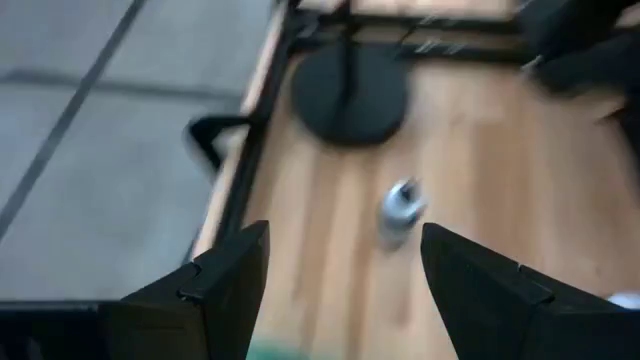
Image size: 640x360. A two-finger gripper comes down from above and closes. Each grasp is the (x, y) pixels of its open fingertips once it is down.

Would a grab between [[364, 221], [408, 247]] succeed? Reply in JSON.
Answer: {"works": false, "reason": "slips"}

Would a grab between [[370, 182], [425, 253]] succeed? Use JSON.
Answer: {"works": true}

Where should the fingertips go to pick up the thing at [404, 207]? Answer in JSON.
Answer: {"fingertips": [[372, 200], [428, 224]]}

